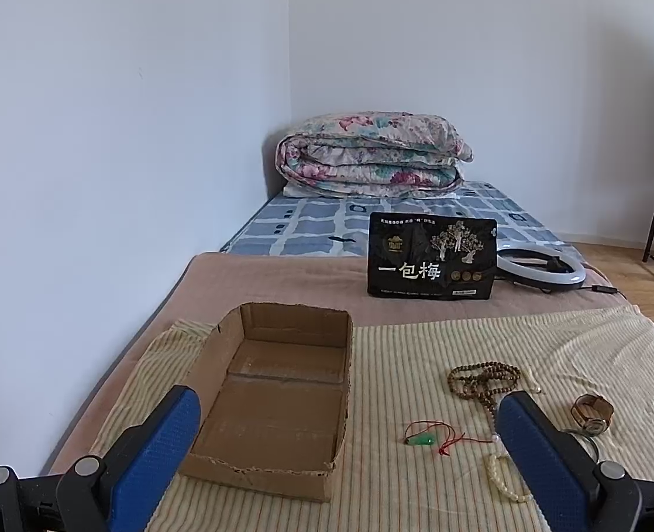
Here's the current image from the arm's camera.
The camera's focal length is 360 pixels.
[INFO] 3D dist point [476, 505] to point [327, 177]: 1.206 meters
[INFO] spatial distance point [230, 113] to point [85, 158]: 0.608 meters
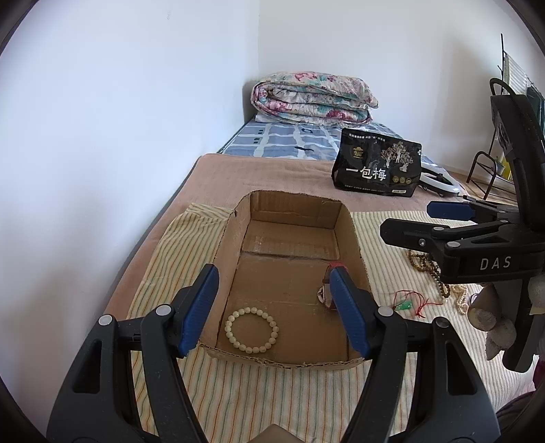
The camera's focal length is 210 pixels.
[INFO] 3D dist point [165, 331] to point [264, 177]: 0.500 meters
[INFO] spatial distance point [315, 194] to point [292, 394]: 0.403 meters
